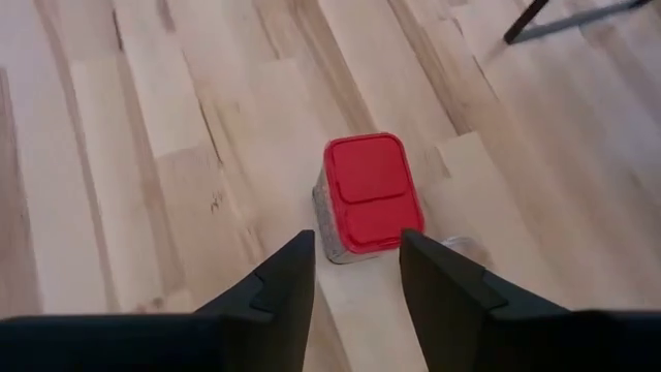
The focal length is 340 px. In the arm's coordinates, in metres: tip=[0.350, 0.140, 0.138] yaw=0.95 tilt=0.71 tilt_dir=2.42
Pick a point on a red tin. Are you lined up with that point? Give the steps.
Red tin: pixel (369, 194)
Where the gripper would land, going straight down: (323, 280)
Offset right in the image ~ 0.017 m
Offset up in the image ~ 0.039 m
Image right, in the arm's axes = (cos(yaw), sin(yaw)) = (cos(0.95), sin(0.95)) = (0.582, 0.813)
Image up, in the arm's axes = (-sin(yaw), cos(yaw)) = (-0.813, 0.582)
Move = offset right * image right + offset up * image up = 0.017 * (0.582, 0.813) + 0.039 * (-0.813, 0.582) = (-0.022, 0.037) m
Target = tip + move = (0.350, 0.140) + (-0.022, 0.037) = (0.328, 0.177) m
Length of the move = sqrt((-0.022)**2 + 0.037**2) = 0.043 m
Lined up (within 0.02 m)? 0.043 >= 0.02, so no
